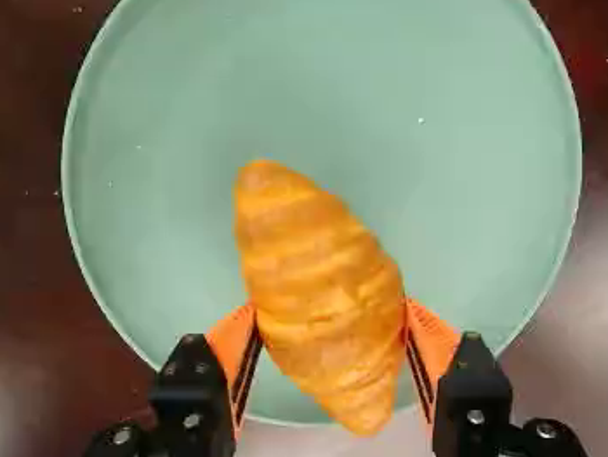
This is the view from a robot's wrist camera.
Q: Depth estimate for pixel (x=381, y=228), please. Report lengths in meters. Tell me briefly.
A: Approximately 0.219m.
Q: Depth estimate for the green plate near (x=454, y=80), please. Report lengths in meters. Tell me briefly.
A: Approximately 0.203m.
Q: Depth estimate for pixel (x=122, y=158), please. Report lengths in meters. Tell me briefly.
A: Approximately 0.203m.
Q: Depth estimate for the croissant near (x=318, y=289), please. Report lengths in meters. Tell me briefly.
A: Approximately 0.158m.
